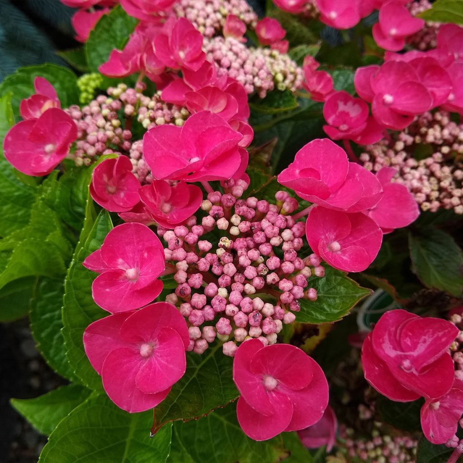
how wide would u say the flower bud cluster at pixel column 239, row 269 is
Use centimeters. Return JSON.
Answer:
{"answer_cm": 7.0}
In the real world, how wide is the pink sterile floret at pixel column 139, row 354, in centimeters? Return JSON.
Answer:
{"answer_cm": 4.6}
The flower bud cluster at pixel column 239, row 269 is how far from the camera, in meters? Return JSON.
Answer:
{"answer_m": 0.284}
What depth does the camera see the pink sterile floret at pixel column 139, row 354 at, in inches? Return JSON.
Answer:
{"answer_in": 10.5}
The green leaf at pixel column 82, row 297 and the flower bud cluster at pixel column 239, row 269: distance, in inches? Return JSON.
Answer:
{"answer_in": 3.1}
